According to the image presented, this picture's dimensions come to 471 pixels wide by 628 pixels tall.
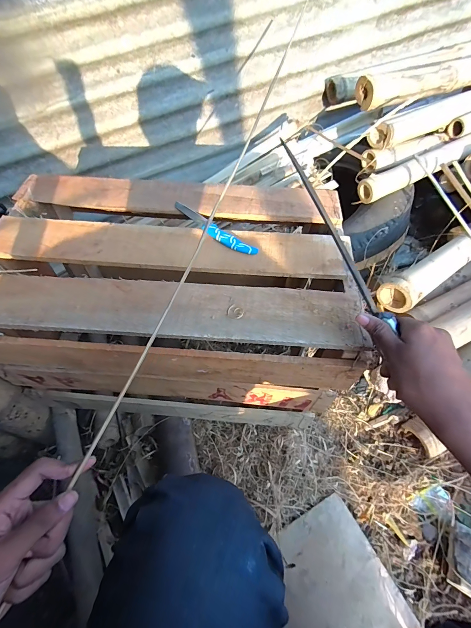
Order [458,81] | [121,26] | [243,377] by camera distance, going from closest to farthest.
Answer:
[243,377], [121,26], [458,81]

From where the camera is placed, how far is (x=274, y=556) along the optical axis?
0.264m

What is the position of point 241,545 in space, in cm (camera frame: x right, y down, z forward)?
(0.5, 18.0, 22.8)

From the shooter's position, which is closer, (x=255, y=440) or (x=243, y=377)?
(x=243, y=377)

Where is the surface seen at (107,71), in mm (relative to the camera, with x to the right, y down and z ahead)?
(-326, -618, 748)

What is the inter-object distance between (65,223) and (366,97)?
78.7 cm

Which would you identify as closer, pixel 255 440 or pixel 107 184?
pixel 107 184

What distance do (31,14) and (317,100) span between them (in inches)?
31.15

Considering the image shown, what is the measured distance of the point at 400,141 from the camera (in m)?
0.768

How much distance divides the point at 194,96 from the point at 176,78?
0.066 metres

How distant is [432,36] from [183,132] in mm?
897

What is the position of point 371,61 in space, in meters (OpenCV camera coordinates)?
(0.435, -0.810, 0.941)

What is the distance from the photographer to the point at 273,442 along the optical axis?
62.1 centimetres

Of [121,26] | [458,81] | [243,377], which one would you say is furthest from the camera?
[458,81]

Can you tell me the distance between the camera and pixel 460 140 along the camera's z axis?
2.463ft

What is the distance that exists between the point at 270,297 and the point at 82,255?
0.298m

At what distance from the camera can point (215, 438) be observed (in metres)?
0.650

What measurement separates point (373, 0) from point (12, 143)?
42.51 inches

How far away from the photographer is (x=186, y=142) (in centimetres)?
92.5

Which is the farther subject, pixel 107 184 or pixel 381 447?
pixel 381 447

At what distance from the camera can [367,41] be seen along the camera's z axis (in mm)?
913

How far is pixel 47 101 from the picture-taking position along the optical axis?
2.425 ft

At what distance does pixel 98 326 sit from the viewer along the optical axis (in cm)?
37.5
